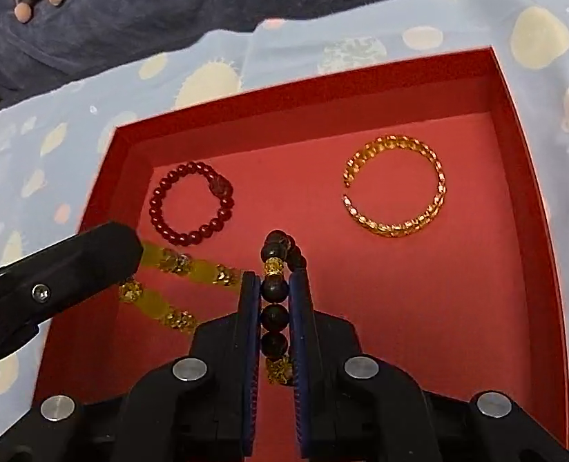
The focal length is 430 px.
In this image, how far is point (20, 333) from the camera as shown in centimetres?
9.4

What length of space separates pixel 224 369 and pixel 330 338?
0.083 ft

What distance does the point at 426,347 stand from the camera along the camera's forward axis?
182 mm

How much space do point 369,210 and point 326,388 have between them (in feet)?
0.507

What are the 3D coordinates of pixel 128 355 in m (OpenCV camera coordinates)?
(-0.092, 0.077, 0.239)

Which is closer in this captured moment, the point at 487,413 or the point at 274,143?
the point at 487,413

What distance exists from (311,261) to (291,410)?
78 millimetres

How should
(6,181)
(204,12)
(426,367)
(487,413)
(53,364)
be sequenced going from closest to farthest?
(487,413), (426,367), (53,364), (6,181), (204,12)

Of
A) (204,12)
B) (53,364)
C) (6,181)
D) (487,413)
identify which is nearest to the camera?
(487,413)

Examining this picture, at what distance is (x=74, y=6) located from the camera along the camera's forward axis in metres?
0.797

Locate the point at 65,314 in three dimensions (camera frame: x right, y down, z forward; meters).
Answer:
(-0.123, 0.050, 0.218)

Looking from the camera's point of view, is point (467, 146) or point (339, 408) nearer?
point (339, 408)

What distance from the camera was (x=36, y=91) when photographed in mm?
983

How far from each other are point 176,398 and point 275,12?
0.786 metres

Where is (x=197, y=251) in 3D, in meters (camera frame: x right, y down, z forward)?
(-0.052, 0.013, 0.257)

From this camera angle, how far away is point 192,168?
285 millimetres

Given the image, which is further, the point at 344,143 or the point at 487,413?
the point at 344,143

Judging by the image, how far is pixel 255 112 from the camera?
0.807 feet

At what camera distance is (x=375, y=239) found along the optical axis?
21.6 centimetres

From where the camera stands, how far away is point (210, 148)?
279 millimetres

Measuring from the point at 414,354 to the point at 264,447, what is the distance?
0.083 metres

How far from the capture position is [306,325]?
9.7 cm

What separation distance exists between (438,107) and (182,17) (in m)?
0.709
